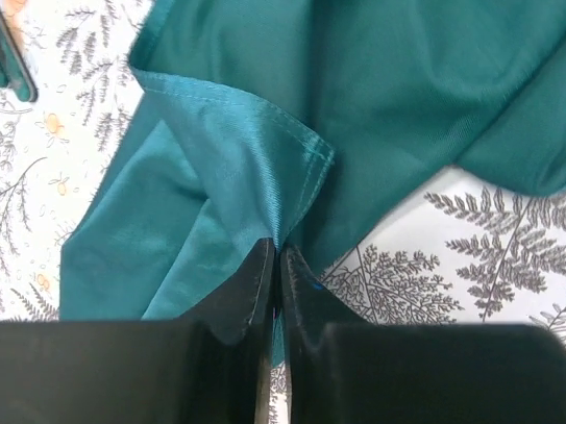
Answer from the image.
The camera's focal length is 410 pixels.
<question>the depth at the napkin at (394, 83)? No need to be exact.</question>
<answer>5 inches, roughly.</answer>
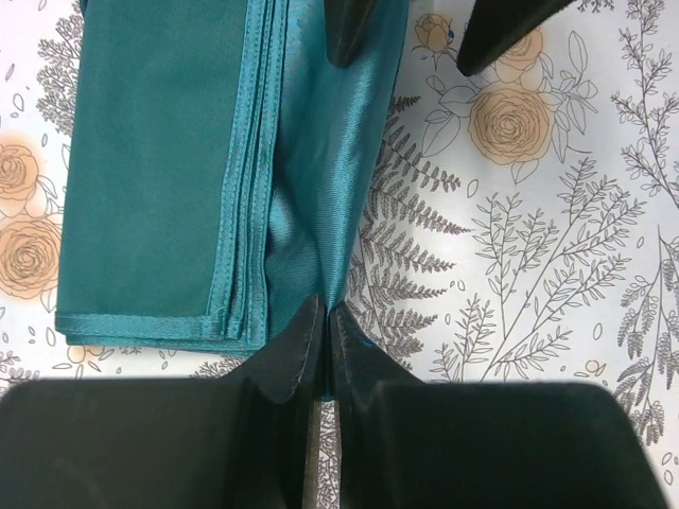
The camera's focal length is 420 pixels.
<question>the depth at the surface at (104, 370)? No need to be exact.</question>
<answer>8 inches, roughly.</answer>
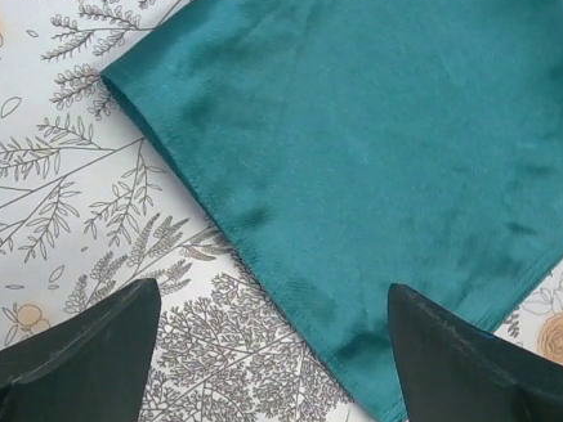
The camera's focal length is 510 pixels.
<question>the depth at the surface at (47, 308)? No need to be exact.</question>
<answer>9 inches, roughly.</answer>
